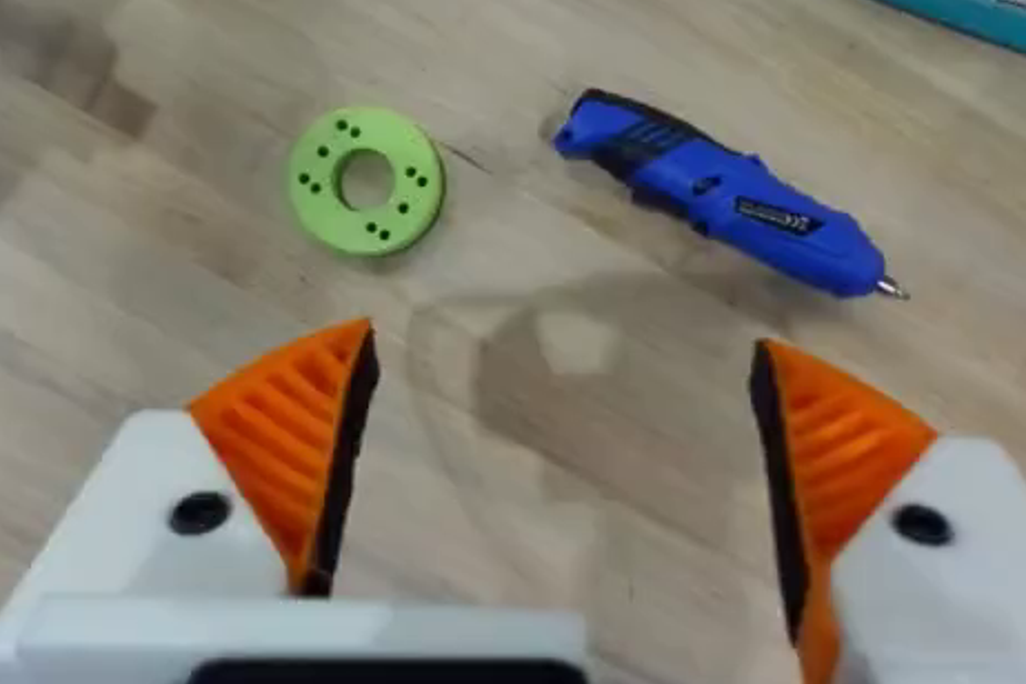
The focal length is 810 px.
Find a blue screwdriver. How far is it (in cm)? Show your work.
Position in the image: (689, 176)
Endpoints: (569, 119), (884, 269)
Apparent size = √((884 - 569)² + (269 - 119)²) = 349 px
Real size ≈ 19.8 cm
Depth = focal length · real size / apparent size = 810 · 19.8 / 349 = 46.0 cm
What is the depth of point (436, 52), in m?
0.50
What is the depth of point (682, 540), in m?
0.50
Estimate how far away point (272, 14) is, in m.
0.49
